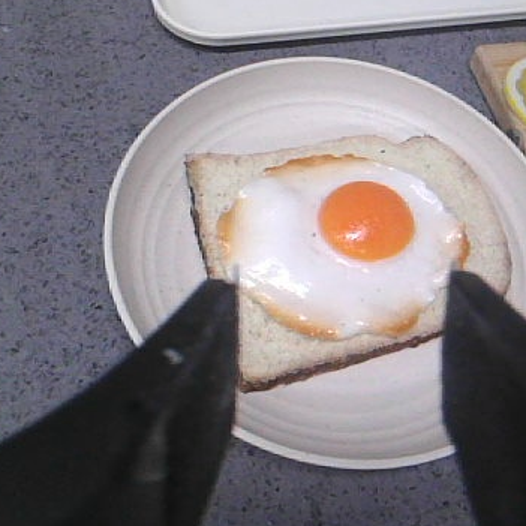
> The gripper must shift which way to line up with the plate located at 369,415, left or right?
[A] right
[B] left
[A] right
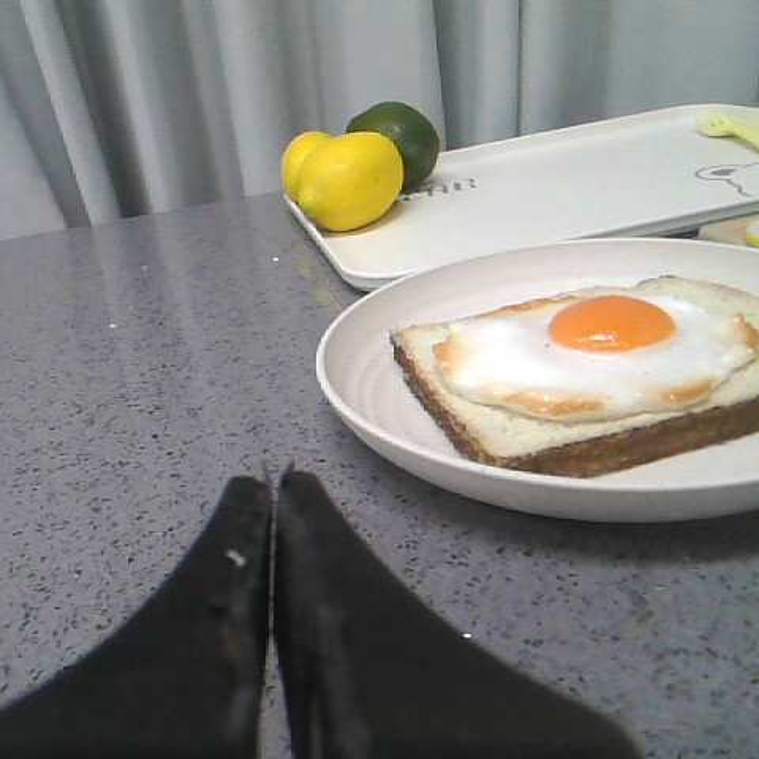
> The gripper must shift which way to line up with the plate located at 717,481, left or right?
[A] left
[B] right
[B] right
